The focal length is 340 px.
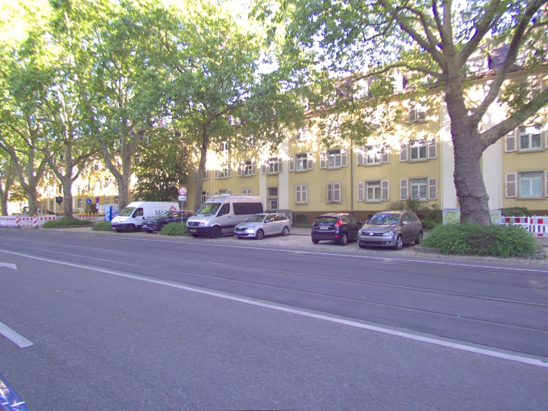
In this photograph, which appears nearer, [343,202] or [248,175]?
[343,202]

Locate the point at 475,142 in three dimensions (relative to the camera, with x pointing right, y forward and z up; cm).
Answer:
(802, 1391, 244)

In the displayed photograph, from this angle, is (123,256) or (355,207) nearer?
(123,256)

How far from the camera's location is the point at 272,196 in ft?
112

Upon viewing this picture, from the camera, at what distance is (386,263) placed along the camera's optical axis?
9394 mm

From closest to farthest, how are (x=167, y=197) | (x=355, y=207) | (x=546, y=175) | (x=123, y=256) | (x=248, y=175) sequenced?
(x=123, y=256) < (x=546, y=175) < (x=355, y=207) < (x=248, y=175) < (x=167, y=197)

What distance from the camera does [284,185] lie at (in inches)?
1306

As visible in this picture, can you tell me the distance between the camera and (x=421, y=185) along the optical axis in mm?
26261

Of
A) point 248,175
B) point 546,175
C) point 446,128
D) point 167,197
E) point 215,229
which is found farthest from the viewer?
point 167,197

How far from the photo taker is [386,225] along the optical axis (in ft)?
47.5

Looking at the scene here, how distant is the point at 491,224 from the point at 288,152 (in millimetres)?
21590

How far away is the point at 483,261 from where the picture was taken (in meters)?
11.1

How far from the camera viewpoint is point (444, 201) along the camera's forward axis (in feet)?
82.3

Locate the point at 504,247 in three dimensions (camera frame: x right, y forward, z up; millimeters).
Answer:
(7781, 11875, -1387)

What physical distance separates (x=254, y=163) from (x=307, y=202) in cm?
753

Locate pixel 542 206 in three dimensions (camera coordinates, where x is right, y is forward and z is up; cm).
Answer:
(1668, 2194, -7)

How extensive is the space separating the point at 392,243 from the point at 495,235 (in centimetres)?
339

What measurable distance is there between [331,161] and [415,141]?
7.19 m

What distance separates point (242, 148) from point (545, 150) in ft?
69.9

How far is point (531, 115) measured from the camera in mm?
13431

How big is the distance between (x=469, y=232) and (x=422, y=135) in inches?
582

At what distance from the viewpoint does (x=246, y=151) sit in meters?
36.3

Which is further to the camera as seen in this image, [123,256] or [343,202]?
[343,202]
